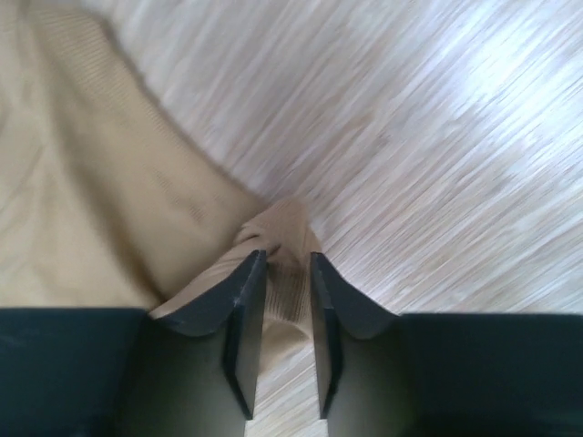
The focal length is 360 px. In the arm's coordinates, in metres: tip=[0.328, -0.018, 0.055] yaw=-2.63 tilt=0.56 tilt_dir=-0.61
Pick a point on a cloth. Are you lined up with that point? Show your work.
Cloth: at (118, 213)
Going straight down, the gripper lands at: (295, 246)
Gap right in the picture ≈ -0.113 m
Gap up in the picture ≈ -0.003 m
Picture right, in the arm's axes = (cos(yaw), sin(yaw)) = (cos(-2.63), sin(-2.63)) = (-0.872, -0.490)
Picture up, in the arm's axes = (-sin(yaw), cos(yaw)) = (0.490, -0.872)
Move = gap right × picture right + gap up × picture up = -0.113 × (-0.872, -0.490) + (-0.003) × (0.490, -0.872) = (0.097, 0.058) m
Target = tip + move = (0.328, -0.018) + (0.097, 0.058) = (0.425, 0.040) m
Length of the move = √(0.097² + 0.058²) = 0.113 m
Lined up (within 0.02 m)? 0.113 ≥ 0.02, so no
